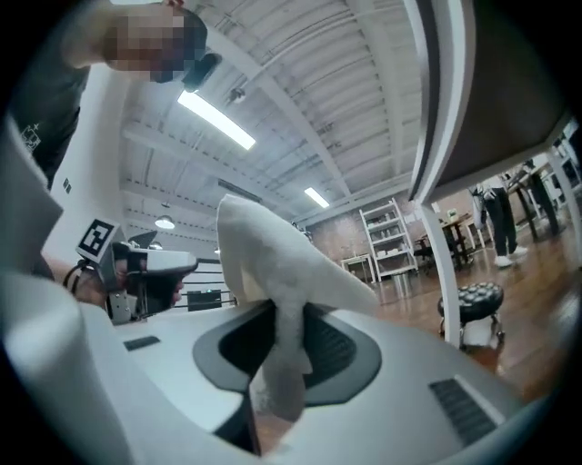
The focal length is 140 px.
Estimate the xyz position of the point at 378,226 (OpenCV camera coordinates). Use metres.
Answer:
(2.411, -0.124, 3.344)

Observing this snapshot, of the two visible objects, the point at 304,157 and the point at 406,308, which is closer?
the point at 406,308

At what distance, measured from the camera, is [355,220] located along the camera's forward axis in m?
4.28

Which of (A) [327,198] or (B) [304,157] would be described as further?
(A) [327,198]

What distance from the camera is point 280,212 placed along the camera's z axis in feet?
16.91

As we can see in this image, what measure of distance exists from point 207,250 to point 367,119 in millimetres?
8485

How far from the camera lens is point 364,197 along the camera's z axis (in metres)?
4.17

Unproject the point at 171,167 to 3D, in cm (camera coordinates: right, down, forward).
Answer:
(-267.1, -143.9, 236.1)

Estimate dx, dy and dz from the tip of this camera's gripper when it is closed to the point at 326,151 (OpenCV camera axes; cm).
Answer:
(71.5, -162.2, 231.4)

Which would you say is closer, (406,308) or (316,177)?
(406,308)

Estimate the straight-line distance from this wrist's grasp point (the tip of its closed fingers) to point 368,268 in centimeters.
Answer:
439.0

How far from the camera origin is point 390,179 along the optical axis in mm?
3313

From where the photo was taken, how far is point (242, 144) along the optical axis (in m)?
1.77

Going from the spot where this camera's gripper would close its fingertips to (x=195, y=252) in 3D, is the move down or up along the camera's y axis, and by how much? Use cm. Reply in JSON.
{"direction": "down", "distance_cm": 105.2}

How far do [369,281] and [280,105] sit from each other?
178.50 inches

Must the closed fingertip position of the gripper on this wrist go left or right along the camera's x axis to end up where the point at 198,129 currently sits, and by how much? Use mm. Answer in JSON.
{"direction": "left", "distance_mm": 1589}

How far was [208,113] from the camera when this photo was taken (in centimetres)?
124.0

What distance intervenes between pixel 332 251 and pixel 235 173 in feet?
12.29

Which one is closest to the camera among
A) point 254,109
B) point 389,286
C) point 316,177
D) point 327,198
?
point 254,109

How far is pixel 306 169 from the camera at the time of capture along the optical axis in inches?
129.35

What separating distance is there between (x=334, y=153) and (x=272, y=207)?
2.71m

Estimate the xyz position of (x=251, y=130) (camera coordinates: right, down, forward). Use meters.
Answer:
(-0.691, -1.821, 2.101)

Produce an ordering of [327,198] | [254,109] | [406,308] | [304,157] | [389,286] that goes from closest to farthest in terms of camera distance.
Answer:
[406,308] → [254,109] → [389,286] → [304,157] → [327,198]

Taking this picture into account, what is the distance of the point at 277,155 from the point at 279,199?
5.169 feet

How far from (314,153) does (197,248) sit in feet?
23.33

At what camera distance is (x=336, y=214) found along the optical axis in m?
4.67

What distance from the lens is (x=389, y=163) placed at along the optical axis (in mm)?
3198
